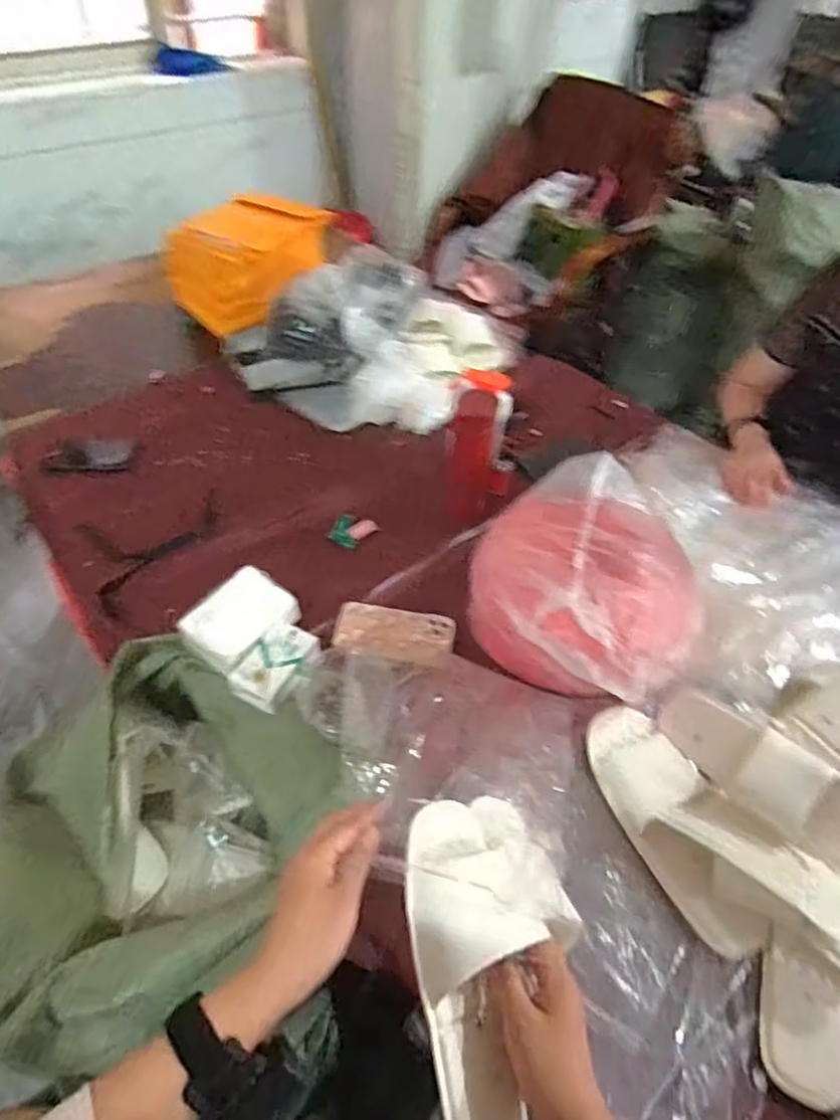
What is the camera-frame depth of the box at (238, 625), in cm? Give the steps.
Opposite edges: (200, 651), (280, 586)
True size across the line of sight: about 14.0 cm
Apparent size = sqrt((280 - 200)^2 + (651 - 586)^2) = 103 px
Focal length: about 630 px
Depth = focal length * true size / apparent size = 630 * 14.0 / 103 = 85.6 cm
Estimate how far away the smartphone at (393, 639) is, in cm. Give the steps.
Opposite edges: (334, 627), (453, 646)
True size across the line of sight: about 17.1 cm
Apparent size = sqrt((453 - 334)^2 + (646 - 627)^2) = 121 px
Depth = focal length * true size / apparent size = 630 * 17.1 / 121 = 89.0 cm
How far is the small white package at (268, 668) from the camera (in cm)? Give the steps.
Opposite edges: (303, 630), (243, 698)
True size across the line of sight: about 11.7 cm
Apparent size = sqrt((303 - 243)^2 + (698 - 630)^2) = 91 px
Depth = focal length * true size / apparent size = 630 * 11.7 / 91 = 81.0 cm
